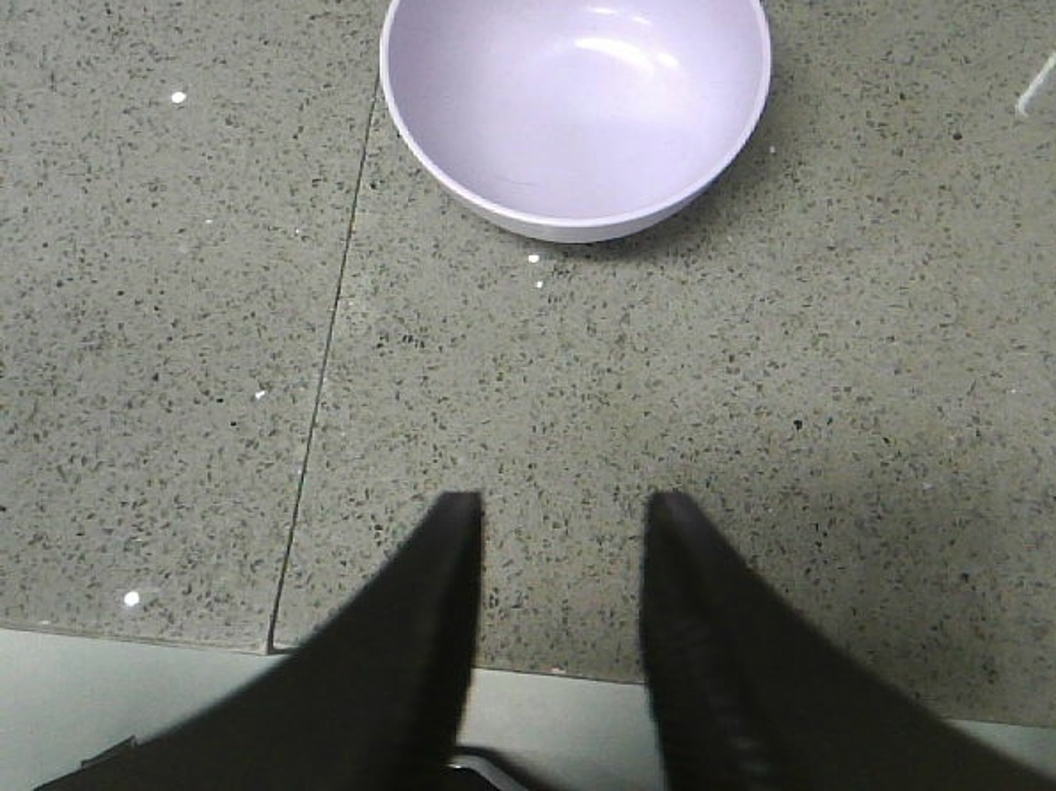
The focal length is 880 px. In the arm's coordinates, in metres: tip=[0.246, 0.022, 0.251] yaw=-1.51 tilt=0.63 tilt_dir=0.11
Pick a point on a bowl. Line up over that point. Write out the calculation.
Bowl: at (574, 82)
Spot straight below the gripper: (571, 569)
Error right in the picture ≈ -0.002 m
Error up in the picture ≈ 0.187 m
Picture right, in the arm's axes = (cos(yaw), sin(yaw)) = (cos(-1.51), sin(-1.51)) = (0.061, -0.998)
Picture up, in the arm's axes = (-sin(yaw), cos(yaw)) = (0.998, 0.061)
Move = error right * picture right + error up * picture up = -0.002 * (0.061, -0.998) + 0.187 * (0.998, 0.061) = (0.187, 0.013) m
New position = tip + move = (0.246, 0.022) + (0.187, 0.013) = (0.433, 0.035) m
Distance to move = sqrt(0.187^2 + 0.013^2) = 0.187 m
Lined up to begin with (within 0.02 m)? 0.187 >= 0.02, so no
